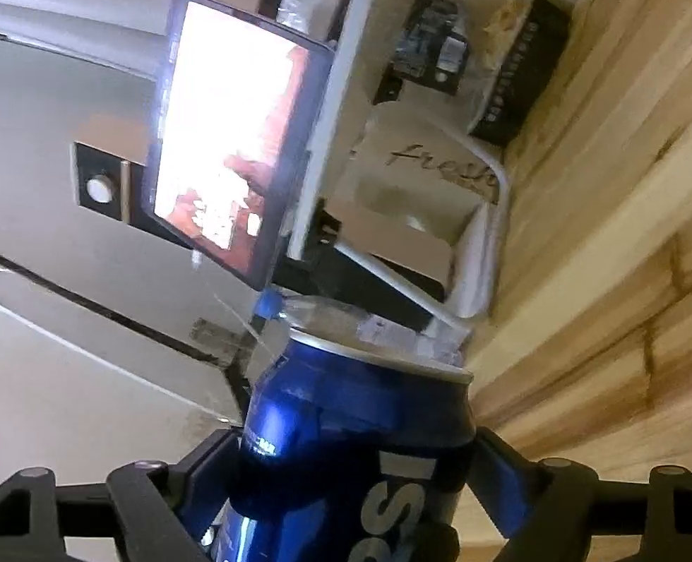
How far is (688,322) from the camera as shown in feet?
0.669

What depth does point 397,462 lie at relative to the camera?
0.333 ft

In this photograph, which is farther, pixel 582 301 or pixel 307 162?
pixel 307 162

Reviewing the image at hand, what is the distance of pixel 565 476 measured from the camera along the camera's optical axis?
3.32 inches

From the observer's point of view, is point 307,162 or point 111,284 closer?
point 307,162

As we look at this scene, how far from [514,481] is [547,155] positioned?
50.8 centimetres

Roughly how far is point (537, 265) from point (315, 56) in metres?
0.257

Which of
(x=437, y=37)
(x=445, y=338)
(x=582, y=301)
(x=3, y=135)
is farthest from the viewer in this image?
(x=3, y=135)

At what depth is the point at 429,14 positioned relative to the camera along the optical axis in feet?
2.158

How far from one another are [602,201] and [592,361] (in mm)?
133

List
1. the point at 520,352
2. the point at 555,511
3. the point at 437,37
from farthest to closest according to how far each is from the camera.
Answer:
1. the point at 437,37
2. the point at 520,352
3. the point at 555,511

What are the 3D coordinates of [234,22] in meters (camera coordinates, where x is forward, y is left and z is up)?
(0.379, 0.089, 0.209)

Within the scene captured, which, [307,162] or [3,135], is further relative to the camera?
[3,135]

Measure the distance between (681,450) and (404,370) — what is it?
5.85 inches

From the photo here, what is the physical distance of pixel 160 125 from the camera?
47.3cm

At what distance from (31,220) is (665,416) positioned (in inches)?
35.57

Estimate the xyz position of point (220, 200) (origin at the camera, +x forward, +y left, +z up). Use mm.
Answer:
(475, 116, 76)

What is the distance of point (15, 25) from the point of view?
81.8 centimetres

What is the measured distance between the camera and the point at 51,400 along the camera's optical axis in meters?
0.651

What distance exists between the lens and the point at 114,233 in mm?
790

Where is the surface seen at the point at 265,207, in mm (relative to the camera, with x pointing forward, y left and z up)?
(450, 70, 64)

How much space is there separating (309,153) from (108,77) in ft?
2.597

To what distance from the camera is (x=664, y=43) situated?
315mm
